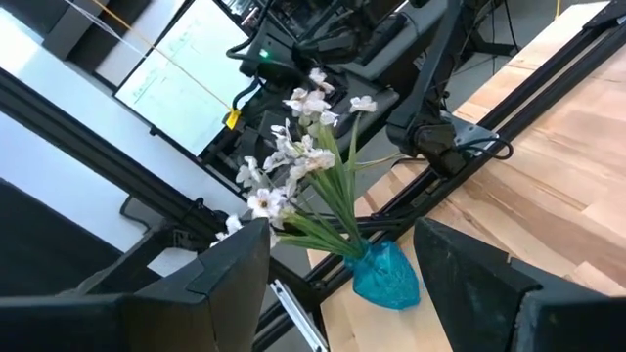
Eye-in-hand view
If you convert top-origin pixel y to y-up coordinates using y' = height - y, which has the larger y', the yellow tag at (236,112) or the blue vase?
The yellow tag.
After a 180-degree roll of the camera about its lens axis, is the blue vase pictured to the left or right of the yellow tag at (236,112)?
Left.
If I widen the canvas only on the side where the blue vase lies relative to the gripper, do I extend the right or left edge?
Right.
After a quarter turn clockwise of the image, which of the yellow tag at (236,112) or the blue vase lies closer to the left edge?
The blue vase.
